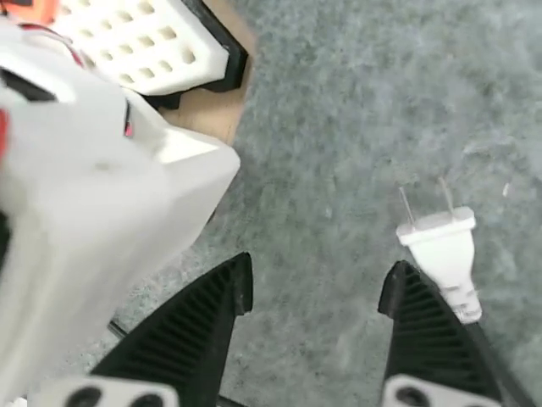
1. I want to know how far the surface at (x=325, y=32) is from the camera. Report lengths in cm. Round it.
13
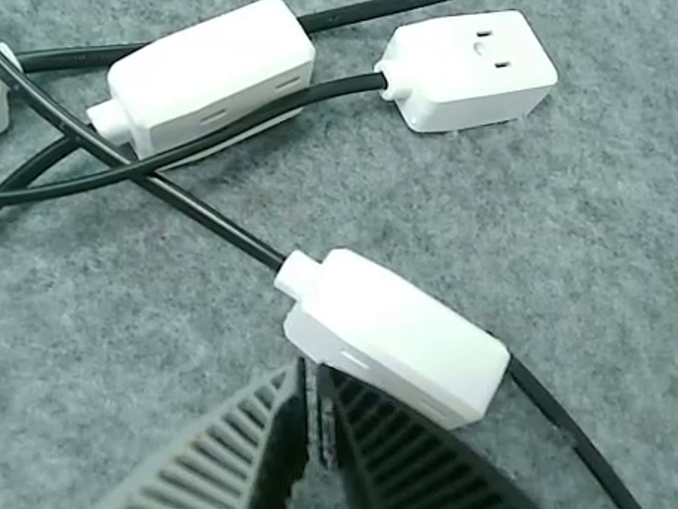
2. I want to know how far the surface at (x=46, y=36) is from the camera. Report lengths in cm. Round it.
19
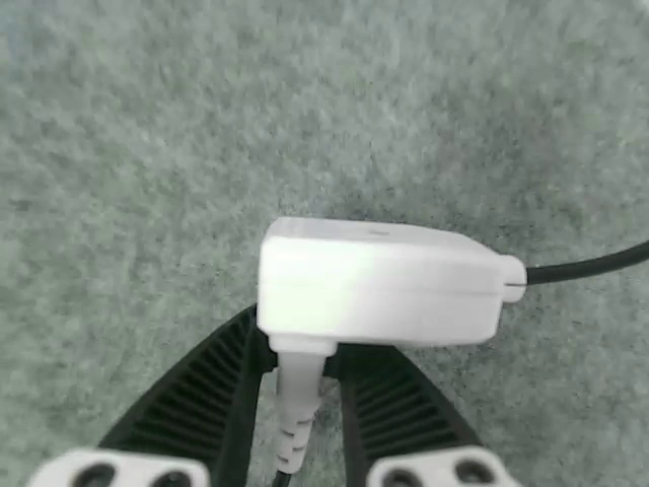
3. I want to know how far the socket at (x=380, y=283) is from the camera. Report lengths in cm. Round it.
9
